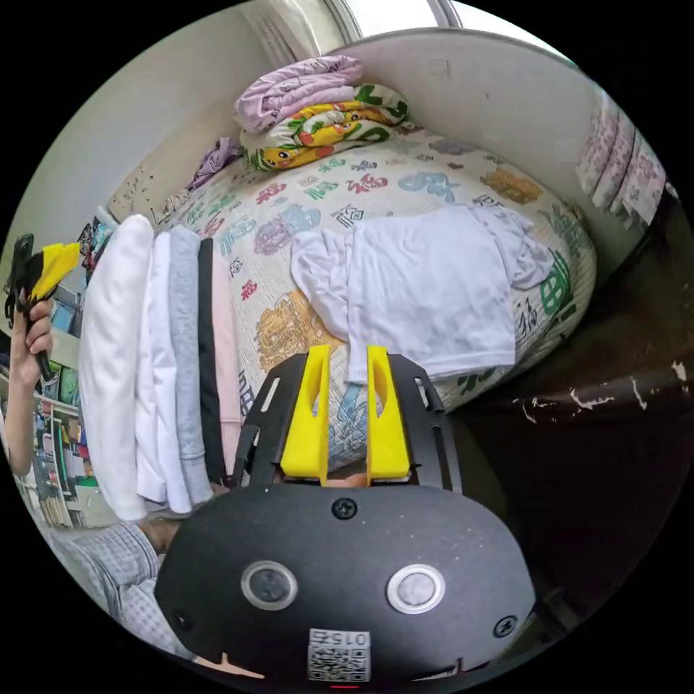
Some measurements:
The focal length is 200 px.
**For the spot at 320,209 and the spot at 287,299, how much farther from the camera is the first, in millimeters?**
74

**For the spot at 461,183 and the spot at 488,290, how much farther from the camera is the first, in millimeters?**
121

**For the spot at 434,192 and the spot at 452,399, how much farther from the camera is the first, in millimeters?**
84

